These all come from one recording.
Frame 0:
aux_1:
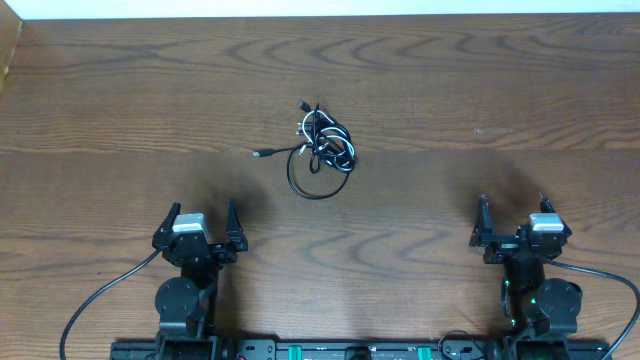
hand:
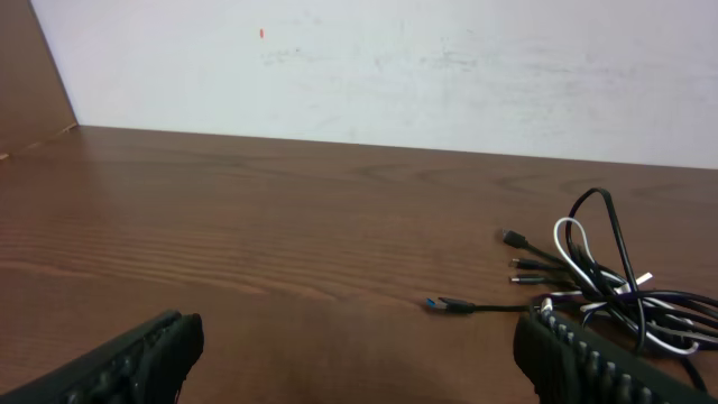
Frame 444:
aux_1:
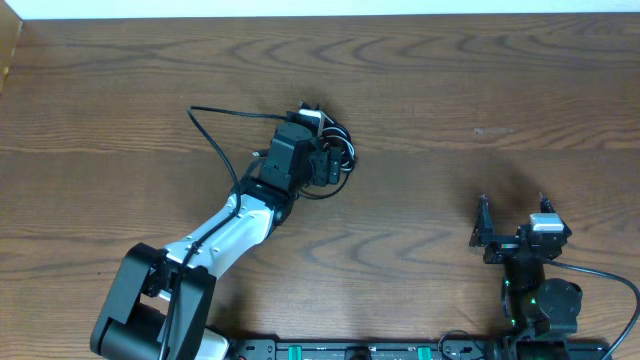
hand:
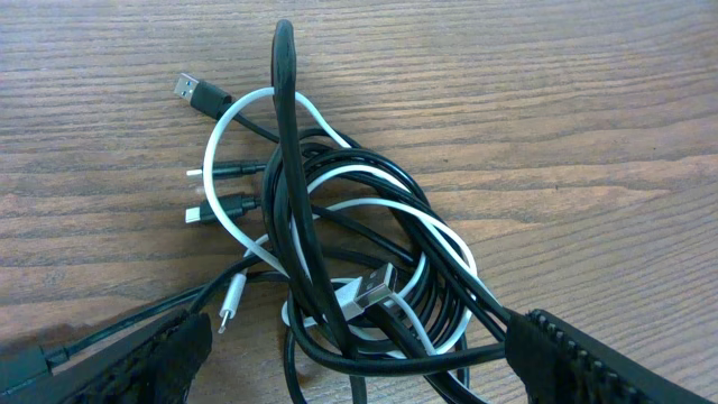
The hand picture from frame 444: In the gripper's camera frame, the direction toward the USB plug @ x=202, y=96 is up.
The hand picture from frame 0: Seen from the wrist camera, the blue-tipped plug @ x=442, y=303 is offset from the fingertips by seven centimetres right.
